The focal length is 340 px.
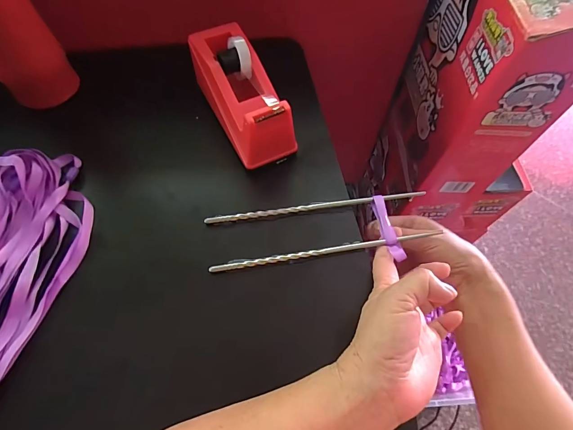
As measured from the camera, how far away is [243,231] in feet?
1.060

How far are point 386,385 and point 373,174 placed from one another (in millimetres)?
603

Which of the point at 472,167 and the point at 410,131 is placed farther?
the point at 410,131

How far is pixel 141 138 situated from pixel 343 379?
0.454m

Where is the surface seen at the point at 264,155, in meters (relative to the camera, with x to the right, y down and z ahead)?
(-0.022, -0.059, 0.338)

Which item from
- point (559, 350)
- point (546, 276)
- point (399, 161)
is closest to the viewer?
point (399, 161)

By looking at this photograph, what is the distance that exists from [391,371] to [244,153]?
0.233 meters

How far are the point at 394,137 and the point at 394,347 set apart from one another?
488mm

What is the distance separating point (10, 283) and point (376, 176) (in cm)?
64.4

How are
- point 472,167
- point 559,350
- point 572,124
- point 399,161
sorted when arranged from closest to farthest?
1. point 472,167
2. point 399,161
3. point 559,350
4. point 572,124

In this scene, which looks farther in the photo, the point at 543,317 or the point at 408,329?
the point at 543,317

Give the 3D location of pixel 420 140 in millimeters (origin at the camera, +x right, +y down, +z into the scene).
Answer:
(204, -113, 517)

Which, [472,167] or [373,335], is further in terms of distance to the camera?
[472,167]

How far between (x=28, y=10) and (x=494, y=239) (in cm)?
138.0

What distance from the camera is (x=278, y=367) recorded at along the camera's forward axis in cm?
31.0

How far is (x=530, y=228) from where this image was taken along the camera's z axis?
49.14 inches

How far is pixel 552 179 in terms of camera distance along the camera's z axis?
1372 mm

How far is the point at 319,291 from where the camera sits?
322mm

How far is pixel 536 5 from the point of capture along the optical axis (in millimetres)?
324

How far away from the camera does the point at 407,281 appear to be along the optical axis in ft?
0.808

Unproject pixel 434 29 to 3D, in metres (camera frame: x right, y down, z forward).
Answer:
(0.212, -0.265, 0.488)

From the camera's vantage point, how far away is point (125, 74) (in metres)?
0.478

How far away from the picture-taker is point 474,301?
1.087ft
